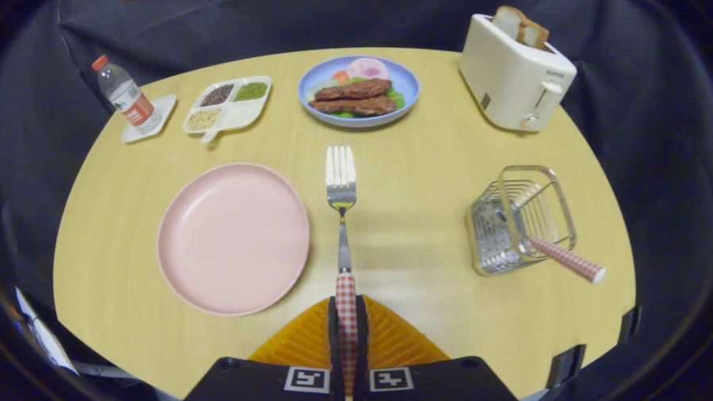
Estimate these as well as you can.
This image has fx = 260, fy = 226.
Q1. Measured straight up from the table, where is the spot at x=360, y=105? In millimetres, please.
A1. 37

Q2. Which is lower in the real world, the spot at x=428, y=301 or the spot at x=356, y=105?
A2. spot at x=428, y=301

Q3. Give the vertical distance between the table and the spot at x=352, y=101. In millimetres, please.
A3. 34

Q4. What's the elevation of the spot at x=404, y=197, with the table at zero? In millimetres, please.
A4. 0

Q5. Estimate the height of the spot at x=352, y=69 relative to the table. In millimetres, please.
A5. 27

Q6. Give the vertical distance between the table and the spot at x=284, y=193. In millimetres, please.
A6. 18

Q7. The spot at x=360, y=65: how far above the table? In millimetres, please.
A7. 31

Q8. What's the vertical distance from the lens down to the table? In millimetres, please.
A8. 283

